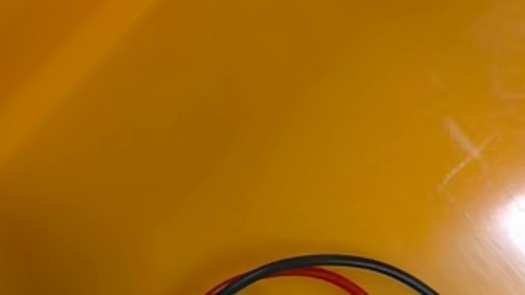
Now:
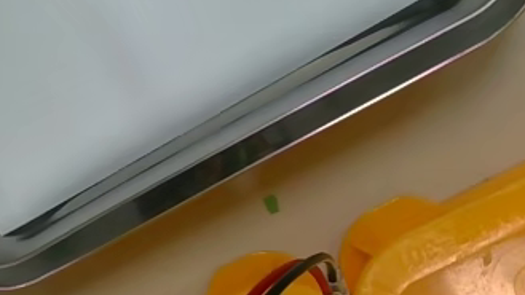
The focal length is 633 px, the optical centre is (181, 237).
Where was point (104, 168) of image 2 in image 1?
out of view
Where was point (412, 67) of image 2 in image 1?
out of view
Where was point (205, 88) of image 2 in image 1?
out of view
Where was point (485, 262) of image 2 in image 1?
out of view
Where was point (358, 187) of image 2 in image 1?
out of view
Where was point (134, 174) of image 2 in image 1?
out of view
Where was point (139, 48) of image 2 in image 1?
out of view
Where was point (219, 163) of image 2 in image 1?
out of view
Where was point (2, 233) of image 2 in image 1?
out of view
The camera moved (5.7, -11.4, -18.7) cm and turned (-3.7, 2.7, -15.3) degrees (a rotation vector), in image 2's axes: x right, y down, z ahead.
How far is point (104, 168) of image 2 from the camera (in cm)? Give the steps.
Same point in image 1: out of view, so can't triangulate
Depth ≈ 26.2 cm
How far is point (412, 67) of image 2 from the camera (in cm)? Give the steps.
Same point in image 1: out of view, so can't triangulate
Depth ≈ 21.8 cm
